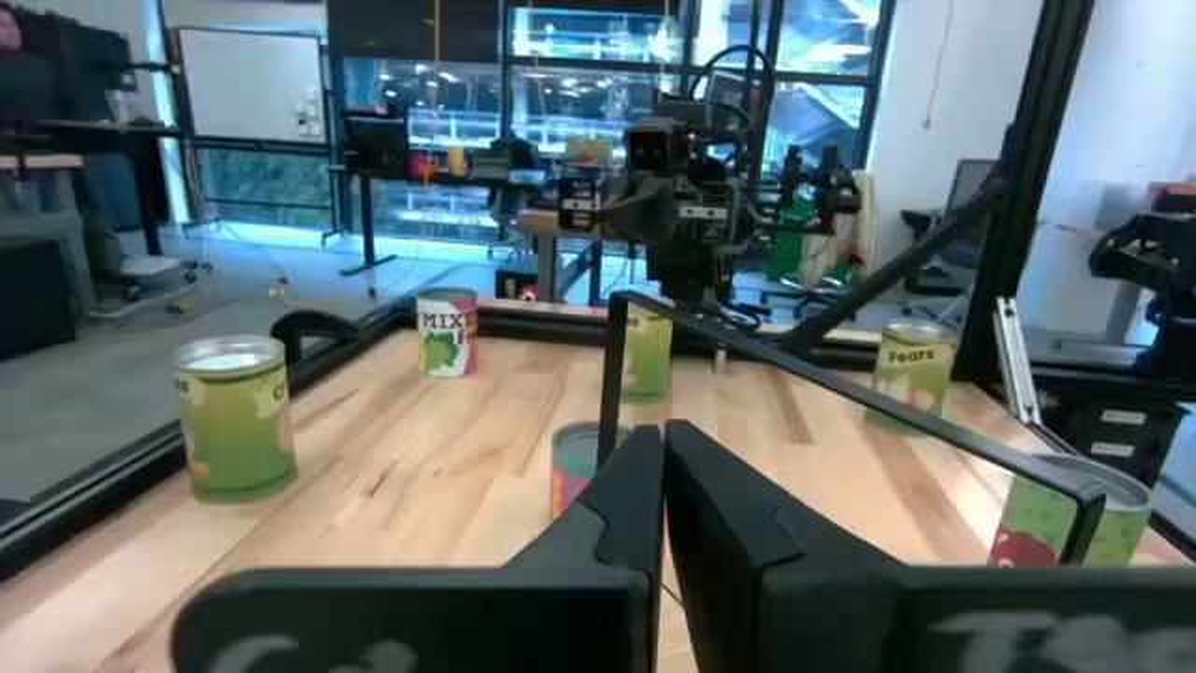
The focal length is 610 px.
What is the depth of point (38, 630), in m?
0.300
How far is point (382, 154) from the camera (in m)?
4.362
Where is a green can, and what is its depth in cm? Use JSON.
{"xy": [230, 367], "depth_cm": 38.7}
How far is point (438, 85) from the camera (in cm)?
476.6
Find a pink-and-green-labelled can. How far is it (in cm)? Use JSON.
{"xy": [445, 305], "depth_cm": 63.7}
